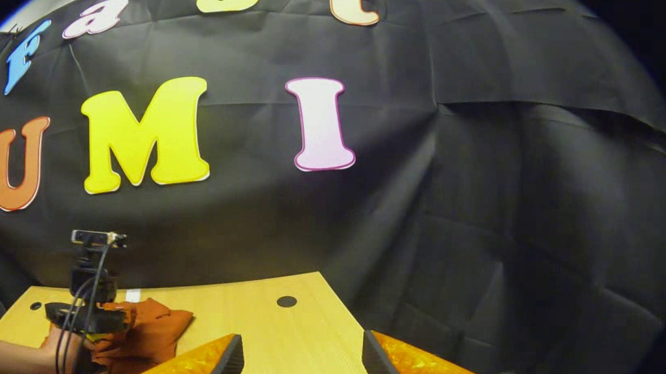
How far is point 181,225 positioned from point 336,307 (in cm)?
47.5

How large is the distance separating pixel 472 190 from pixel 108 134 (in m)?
1.05

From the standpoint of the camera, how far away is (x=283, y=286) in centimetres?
70.1

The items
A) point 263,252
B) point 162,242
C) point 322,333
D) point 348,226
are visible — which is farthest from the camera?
point 348,226

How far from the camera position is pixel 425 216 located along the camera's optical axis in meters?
0.87

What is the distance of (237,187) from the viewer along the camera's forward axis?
2.060ft

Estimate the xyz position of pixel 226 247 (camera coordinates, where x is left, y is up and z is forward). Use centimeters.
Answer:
(29.5, -18.4, 65.7)

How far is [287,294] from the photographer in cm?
66.1

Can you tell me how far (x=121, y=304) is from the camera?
46.9cm

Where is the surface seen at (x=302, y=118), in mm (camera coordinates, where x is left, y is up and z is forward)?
(79, 214, 691)

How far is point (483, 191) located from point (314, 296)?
24.26 inches

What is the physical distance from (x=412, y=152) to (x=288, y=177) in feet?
1.41

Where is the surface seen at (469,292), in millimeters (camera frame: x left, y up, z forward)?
(-452, -358, 687)

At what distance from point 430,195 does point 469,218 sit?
17.6cm

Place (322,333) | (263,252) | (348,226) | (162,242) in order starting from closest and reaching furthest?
1. (322,333)
2. (162,242)
3. (263,252)
4. (348,226)

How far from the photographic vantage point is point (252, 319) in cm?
52.8

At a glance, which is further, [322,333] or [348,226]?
[348,226]

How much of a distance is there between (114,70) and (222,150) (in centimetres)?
45.8

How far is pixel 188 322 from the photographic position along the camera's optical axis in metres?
0.47

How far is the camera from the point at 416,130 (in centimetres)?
83.8

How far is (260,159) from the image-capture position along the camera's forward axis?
0.65 m

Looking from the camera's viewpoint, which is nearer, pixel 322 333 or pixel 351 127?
pixel 322 333

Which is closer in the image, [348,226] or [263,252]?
[263,252]
